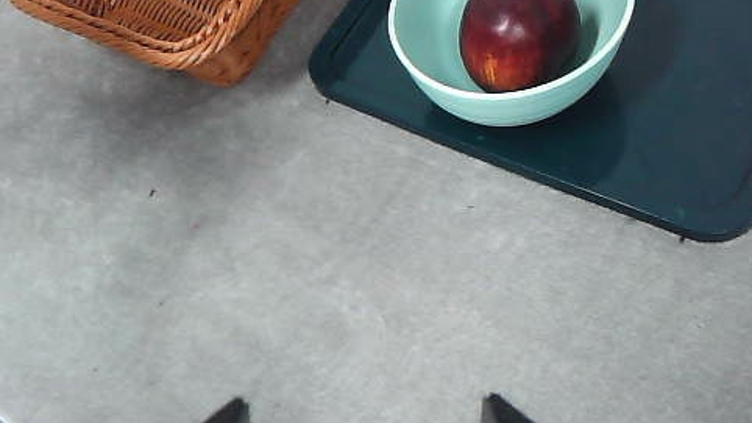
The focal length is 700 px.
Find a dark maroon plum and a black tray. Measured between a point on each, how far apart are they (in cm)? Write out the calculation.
Dark maroon plum: pixel (517, 25), depth: about 34.6 cm
Black tray: pixel (724, 113), depth: about 35.6 cm
Difference across the image: about 11.4 cm
Depth difference = 35.6 - 34.6 = 1.0 cm
Distance = sqrt(difference across the image^2 + depth difference^2) = sqrt(11.4^2 + 1.0^2) = 11.4 cm
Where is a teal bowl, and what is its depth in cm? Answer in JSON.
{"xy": [431, 53], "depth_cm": 38.8}
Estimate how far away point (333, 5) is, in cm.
46.9
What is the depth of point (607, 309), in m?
0.332
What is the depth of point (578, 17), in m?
0.363
